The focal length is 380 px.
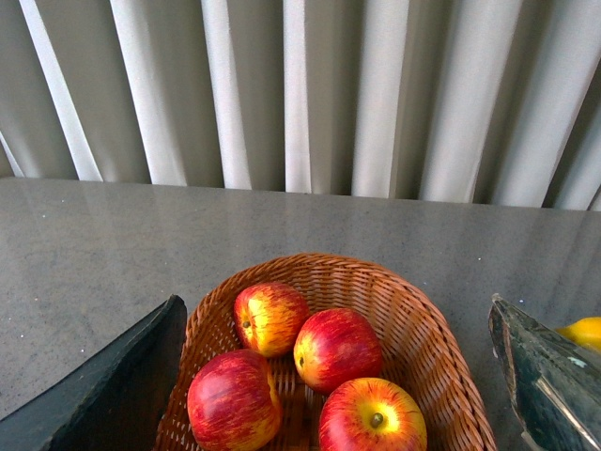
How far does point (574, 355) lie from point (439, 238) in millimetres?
532

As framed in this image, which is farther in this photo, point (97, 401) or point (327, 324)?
point (327, 324)

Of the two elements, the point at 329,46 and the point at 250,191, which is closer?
the point at 329,46

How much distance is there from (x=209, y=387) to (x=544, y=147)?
621 millimetres

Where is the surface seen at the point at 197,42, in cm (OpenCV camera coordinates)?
(-17.2, -31.8, 63.0)

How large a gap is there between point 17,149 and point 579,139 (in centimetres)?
104.2

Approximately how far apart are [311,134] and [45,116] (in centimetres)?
53.6

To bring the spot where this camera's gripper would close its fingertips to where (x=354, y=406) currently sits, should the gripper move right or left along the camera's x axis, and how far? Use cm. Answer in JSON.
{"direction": "right", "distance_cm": 2.7}

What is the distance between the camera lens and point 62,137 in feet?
2.505

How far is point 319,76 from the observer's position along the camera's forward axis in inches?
22.77

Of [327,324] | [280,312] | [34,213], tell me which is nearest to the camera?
[327,324]

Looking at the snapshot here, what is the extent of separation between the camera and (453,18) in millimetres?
532

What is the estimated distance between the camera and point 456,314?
1.446ft

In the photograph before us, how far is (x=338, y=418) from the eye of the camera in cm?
24.0

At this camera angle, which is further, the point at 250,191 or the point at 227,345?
the point at 250,191

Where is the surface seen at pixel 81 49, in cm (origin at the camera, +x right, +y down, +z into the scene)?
(-36.4, -30.4, 62.0)

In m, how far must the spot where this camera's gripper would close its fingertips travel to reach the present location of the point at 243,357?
0.193

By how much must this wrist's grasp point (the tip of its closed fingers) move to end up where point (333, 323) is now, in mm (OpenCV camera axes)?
(19, 52, 196)

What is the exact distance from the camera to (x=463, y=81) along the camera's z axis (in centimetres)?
55.8

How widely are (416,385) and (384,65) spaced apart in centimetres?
44.9

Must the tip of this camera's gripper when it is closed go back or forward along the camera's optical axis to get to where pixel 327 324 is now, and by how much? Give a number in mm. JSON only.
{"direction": "forward", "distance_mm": 196}

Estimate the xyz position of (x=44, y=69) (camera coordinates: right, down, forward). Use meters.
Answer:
(-0.432, -0.273, 0.629)

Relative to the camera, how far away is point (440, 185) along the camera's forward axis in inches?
26.41

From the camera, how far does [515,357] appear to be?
0.086 m

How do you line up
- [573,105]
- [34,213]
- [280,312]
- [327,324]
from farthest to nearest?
[34,213] → [573,105] → [280,312] → [327,324]

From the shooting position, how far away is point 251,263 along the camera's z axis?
52.8 cm

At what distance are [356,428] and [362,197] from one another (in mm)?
505
